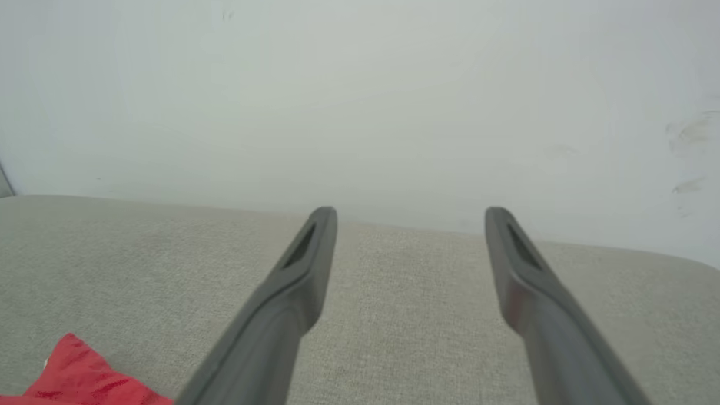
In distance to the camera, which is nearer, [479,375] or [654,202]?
[479,375]

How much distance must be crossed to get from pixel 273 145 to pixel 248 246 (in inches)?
11.44

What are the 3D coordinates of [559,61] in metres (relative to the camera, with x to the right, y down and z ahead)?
(0.288, -0.205, 0.511)

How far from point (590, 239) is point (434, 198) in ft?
0.931

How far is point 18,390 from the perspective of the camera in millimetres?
292

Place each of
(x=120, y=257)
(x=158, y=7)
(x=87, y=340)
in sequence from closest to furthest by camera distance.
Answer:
(x=87, y=340) → (x=120, y=257) → (x=158, y=7)

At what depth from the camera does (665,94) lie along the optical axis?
1.601ft

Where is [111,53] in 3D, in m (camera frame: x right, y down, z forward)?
(-0.440, -0.265, 0.705)

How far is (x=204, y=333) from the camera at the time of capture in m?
0.330

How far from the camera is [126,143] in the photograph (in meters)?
0.788

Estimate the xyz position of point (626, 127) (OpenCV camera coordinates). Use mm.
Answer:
(404, -115, 523)

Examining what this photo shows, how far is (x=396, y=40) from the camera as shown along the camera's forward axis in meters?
0.562

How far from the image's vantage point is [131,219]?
0.537 metres

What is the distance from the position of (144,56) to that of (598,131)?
772 millimetres

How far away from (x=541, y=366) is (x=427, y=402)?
220mm

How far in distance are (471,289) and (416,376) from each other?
0.117 metres

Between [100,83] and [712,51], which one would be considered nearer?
[712,51]

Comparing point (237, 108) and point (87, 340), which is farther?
point (237, 108)

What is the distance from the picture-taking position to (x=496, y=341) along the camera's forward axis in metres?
0.304

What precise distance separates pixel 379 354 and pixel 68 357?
218mm

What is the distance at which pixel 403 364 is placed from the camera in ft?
0.951

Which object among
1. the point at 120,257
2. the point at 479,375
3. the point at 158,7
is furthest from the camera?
the point at 158,7

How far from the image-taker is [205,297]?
0.372 meters
